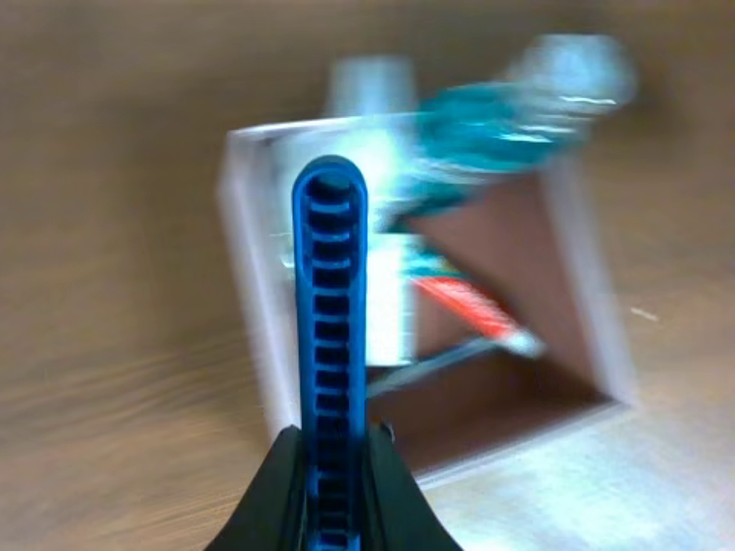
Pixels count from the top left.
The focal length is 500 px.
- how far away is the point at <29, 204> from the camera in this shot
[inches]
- about 10.8 inches
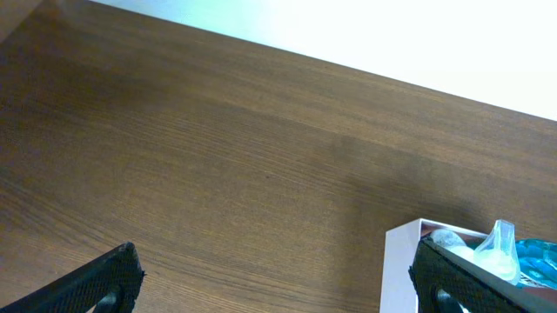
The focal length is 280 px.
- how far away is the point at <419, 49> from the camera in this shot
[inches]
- about 18.2 inches
